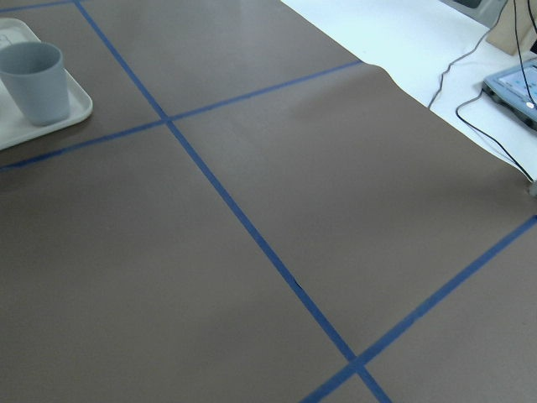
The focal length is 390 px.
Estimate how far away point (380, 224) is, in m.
0.48
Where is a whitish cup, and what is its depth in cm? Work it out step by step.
Pixel: (42, 86)
Endpoints: (28, 42), (38, 125)
Span in the image = sqrt((38 - 28)**2 + (125 - 42)**2) = 84 px
Physical span ~ 10.4 cm
Distance from the camera = focal length * physical span / span in the image = 390 * 10.4 / 84 = 48.3 cm
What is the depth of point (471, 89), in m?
0.93
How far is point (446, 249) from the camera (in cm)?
46.5
